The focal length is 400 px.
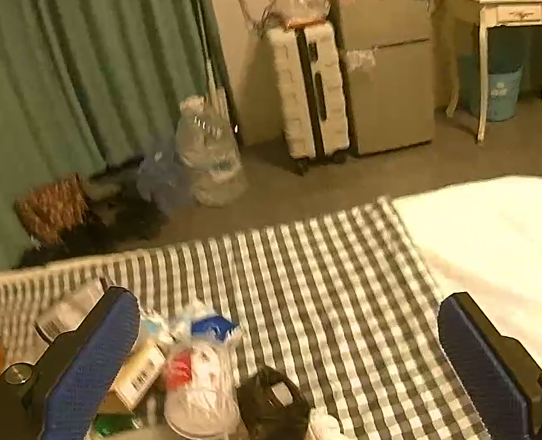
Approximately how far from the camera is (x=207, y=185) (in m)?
1.599

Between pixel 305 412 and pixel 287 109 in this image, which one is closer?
pixel 305 412

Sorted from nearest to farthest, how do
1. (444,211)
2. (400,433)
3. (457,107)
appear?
(400,433) < (444,211) < (457,107)

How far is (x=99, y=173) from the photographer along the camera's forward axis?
82.50 inches

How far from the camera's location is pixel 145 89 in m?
1.897

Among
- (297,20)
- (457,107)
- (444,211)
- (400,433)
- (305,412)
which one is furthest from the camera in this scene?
(457,107)

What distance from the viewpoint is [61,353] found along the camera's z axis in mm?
79

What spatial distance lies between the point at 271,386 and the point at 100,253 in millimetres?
1345

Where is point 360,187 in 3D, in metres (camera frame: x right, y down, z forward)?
(0.360, -0.127, 1.568)

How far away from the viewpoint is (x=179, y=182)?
5.302 ft

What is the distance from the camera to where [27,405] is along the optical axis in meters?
0.063

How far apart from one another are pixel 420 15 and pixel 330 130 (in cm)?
61.9

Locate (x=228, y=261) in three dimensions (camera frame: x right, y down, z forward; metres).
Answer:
(-0.051, 0.050, 0.475)

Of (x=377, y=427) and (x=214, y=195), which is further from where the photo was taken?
(x=214, y=195)

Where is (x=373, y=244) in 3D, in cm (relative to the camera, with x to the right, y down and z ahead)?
(11.7, 3.0, 44.2)

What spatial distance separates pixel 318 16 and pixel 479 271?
130.0 cm

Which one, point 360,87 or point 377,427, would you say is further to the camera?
point 360,87

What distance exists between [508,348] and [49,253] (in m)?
1.712

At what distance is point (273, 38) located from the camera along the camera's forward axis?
1.379m

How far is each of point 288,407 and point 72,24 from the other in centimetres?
202.4

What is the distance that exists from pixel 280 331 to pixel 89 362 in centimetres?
32.2

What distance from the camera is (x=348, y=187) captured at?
1582mm

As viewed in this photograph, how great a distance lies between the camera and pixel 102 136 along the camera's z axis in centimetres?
199.8
